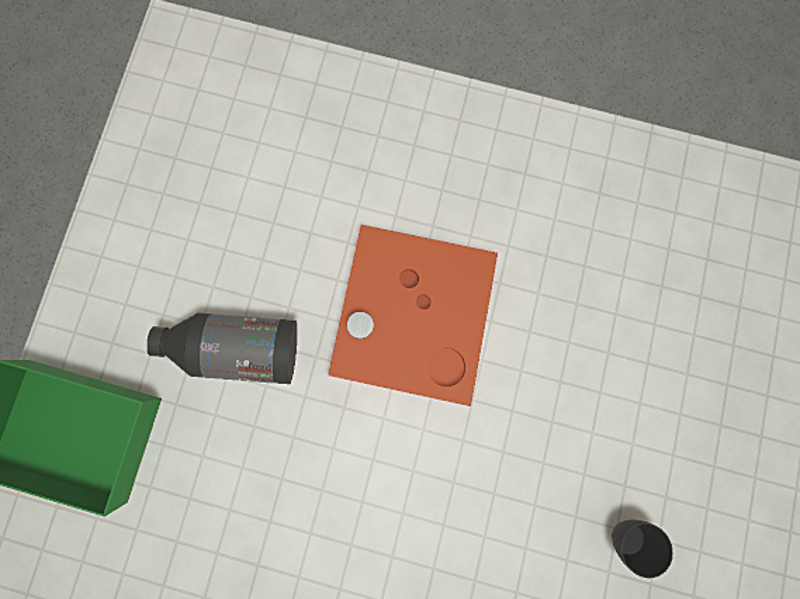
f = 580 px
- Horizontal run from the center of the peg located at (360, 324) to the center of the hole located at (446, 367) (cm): 9.8
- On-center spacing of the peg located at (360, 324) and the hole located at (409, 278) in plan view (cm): 7.1
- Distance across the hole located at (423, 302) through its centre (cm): 1.6
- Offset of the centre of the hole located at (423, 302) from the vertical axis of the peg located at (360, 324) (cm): 7.1
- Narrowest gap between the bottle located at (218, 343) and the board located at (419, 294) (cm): 3.6
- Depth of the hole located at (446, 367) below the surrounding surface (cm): 1.0
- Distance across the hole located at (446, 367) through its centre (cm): 4.0
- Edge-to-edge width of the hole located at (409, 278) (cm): 2.0
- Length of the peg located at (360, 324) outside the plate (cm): 1.5
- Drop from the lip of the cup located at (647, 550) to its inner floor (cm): 3.9
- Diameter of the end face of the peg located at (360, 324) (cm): 2.6
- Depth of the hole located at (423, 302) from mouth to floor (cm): 1.0
